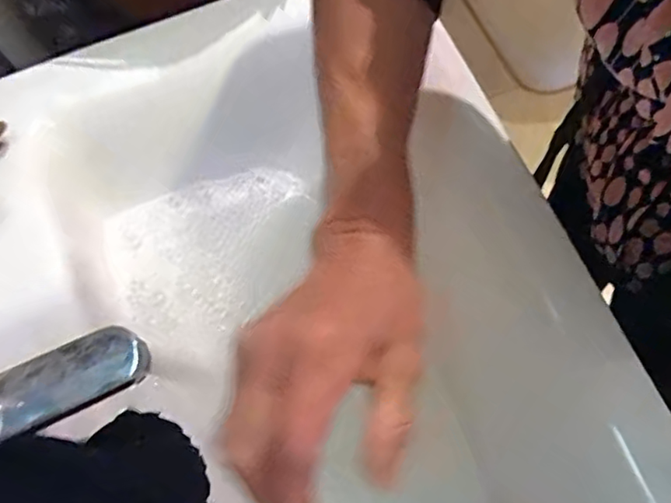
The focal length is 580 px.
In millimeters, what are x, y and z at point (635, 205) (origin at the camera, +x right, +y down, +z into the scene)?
(195, -28, 374)

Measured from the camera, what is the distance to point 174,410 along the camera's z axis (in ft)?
1.318

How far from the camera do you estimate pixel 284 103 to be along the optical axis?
469mm

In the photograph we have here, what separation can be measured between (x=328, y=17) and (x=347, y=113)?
54 mm

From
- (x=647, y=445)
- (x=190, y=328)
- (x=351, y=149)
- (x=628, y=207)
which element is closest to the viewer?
(x=351, y=149)

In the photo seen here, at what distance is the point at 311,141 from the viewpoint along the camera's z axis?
474 mm

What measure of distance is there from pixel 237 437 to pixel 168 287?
0.256 metres

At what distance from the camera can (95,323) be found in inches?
16.72

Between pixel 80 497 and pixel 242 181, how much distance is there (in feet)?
0.908

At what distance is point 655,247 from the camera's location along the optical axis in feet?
1.300

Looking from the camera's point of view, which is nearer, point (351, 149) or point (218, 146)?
point (351, 149)

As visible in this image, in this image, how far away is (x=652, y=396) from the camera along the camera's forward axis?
1.041 ft

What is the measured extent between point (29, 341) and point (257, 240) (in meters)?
0.173

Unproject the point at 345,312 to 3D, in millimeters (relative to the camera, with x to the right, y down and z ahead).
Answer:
(4, 25, 220)

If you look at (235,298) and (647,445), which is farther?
(235,298)

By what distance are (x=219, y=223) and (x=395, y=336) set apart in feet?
0.897

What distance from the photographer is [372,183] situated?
10.57 inches

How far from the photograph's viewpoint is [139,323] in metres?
0.433

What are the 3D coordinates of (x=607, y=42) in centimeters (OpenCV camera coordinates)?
(12.9, -9.5, 28.5)

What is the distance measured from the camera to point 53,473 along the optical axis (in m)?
0.276

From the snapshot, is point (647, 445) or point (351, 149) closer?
point (351, 149)

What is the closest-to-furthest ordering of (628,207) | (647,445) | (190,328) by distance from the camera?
(647,445), (628,207), (190,328)

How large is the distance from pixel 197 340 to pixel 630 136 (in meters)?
0.320
